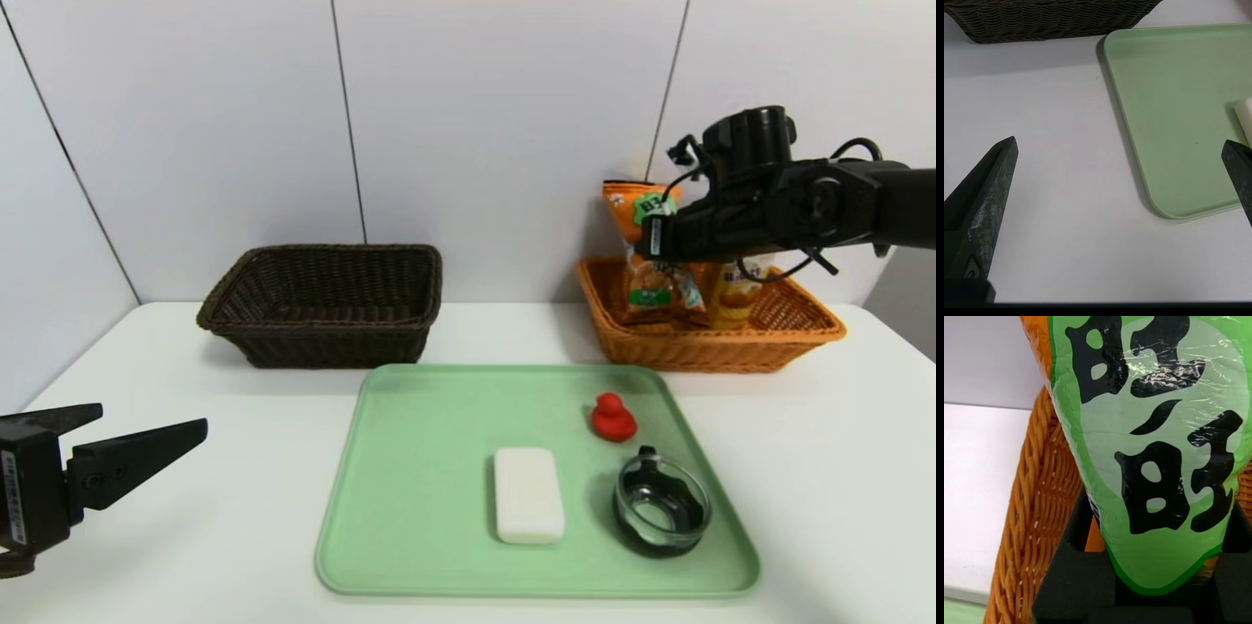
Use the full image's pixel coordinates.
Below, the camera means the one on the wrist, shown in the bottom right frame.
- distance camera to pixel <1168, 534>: 6.4 centimeters
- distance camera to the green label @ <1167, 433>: 5.7 centimeters
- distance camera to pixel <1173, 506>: 6.1 centimeters
